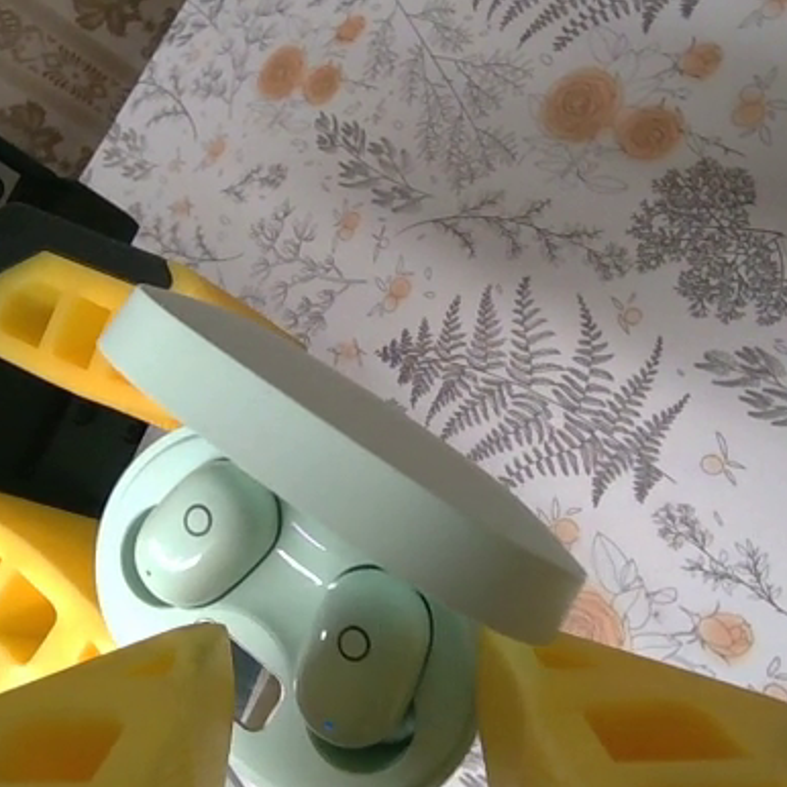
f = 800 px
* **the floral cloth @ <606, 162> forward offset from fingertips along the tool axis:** 32 centimeters
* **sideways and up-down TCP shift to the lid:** 0 centimeters left, 4 centimeters up
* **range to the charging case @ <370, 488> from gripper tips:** 3 centimeters
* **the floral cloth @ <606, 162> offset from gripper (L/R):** 13 centimeters right
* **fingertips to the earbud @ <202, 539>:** 2 centimeters left, 1 centimeter up, 1 centimeter forward
